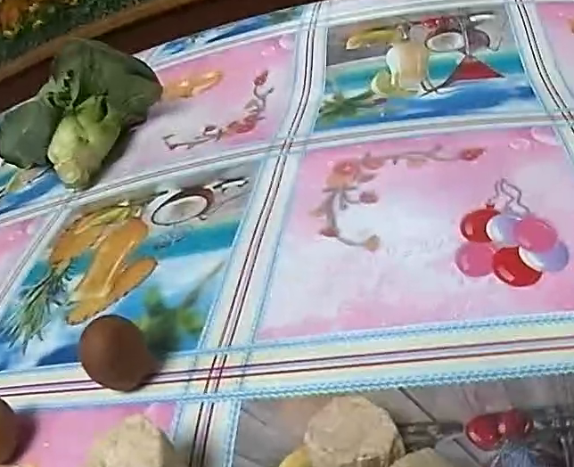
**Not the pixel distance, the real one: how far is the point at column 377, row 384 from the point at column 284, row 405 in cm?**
~2.8cm.

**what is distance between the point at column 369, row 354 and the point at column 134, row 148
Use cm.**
~25.0cm.

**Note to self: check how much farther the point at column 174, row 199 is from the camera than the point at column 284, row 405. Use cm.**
~12.4cm.

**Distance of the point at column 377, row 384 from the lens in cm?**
~14.9cm.

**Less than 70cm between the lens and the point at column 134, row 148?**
Yes.

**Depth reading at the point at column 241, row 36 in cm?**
~40.3cm.

